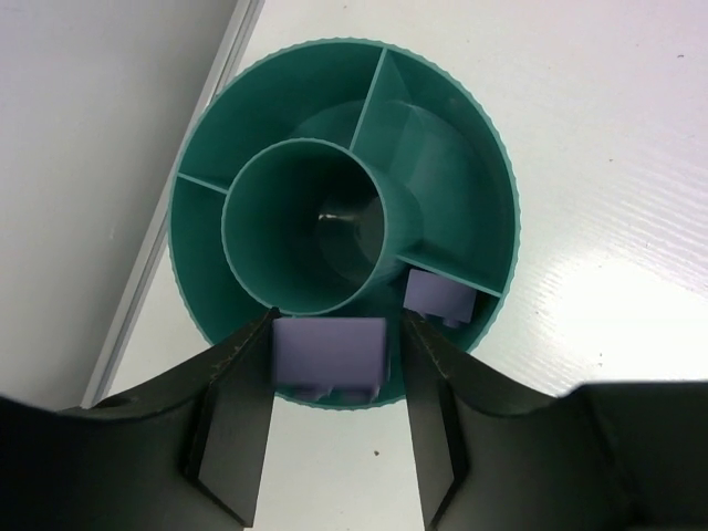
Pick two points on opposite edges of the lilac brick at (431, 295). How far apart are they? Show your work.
True size ≈ 3.1 cm
Edge pixels: (407, 286), (471, 311)
Apparent size = sqrt((471 - 407)^2 + (311 - 286)^2) = 69 px
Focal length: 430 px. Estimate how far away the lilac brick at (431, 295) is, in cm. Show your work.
Depth = focal length * true size / apparent size = 430 * 3.1 / 69 = 19.3 cm
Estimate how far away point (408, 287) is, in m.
0.20
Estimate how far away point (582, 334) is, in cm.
23.7
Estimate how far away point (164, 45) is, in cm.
31.5
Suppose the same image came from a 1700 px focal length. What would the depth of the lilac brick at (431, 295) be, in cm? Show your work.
Depth = focal length * true size / apparent size = 1700 * 3.1 / 69 = 76.4 cm
